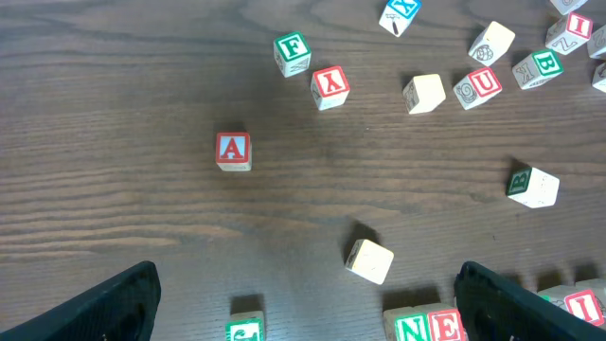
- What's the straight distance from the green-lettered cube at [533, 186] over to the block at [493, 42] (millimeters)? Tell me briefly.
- approx 164 millimeters
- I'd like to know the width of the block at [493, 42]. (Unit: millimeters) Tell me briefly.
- Best guess: 34 millimeters.
